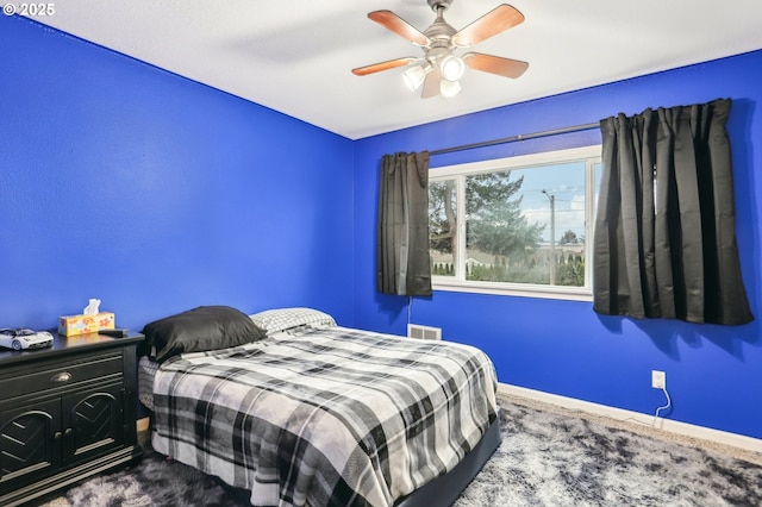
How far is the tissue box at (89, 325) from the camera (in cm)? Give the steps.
Edge pixels: (57, 327), (115, 321)
True size ≈ 33.2 cm
Size in pixels = √((115 - 57)² + (327 - 321)²) = 58 px
Focal length ≈ 390 px
Distance = focal length · true size / size in pixels = 390 · 33.2 / 58 = 223.2 cm
